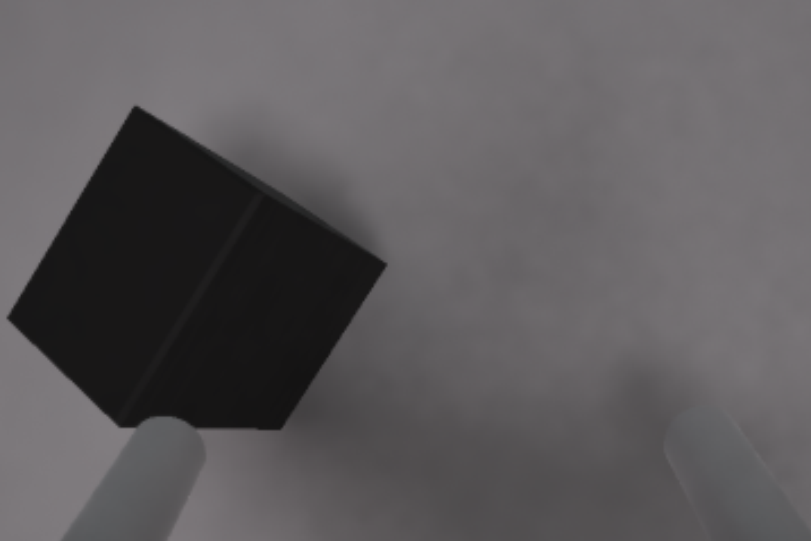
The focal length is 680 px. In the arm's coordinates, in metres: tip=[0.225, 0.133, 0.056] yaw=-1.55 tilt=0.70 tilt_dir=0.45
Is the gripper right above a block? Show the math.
Block: pixel (191, 288)
Spot straight below the gripper: (511, 438)
Gap right in the picture ≈ -0.044 m
Gap up in the picture ≈ 0.028 m
Picture right, in the arm's axes = (cos(yaw), sin(yaw)) = (cos(-1.55), sin(-1.55)) = (0.021, -1.000)
Picture up, in the arm's axes = (-sin(yaw), cos(yaw)) = (1.000, 0.021)
Move = gap right × picture right + gap up × picture up = -0.044 × (0.021, -1.000) + 0.028 × (1.000, 0.021) = (0.027, 0.045) m
Goal = tip + move = (0.225, 0.133) + (0.027, 0.045) = (0.252, 0.178) m
Distance to move = √(0.027² + 0.045²) = 0.052 m
Lined up (within 0.02 m)? 0.052 ≥ 0.02, so no
